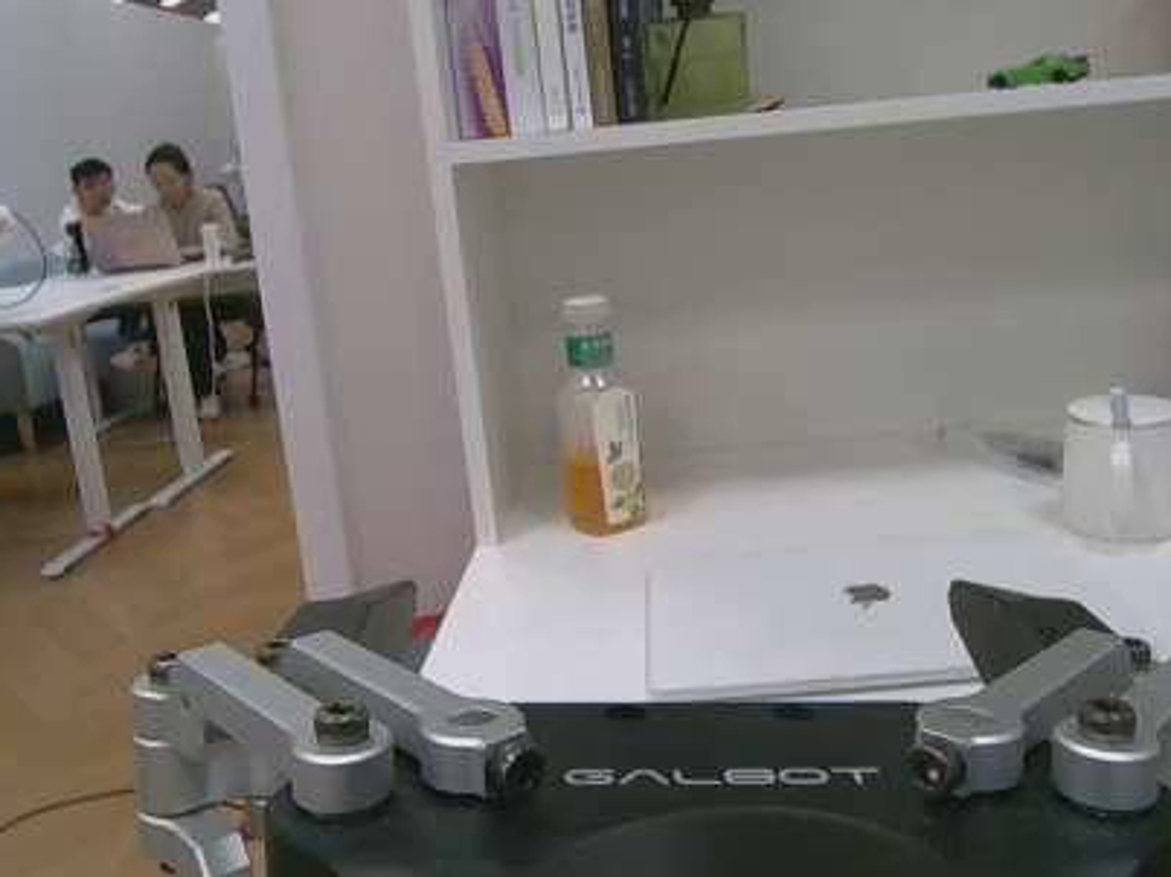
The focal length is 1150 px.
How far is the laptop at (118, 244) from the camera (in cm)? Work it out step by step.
Physical size ~ 36.6 cm
Edge pixels: (89, 249), (172, 235)
Size in the image = sqrt((172 - 89)**2 + (249 - 235)**2) = 84 px
Depth = focal length * physical size / size in the image = 1150 * 36.6 / 84 = 501.1 cm
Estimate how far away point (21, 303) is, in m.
3.390
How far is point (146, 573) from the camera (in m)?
3.212
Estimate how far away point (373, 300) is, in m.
1.209
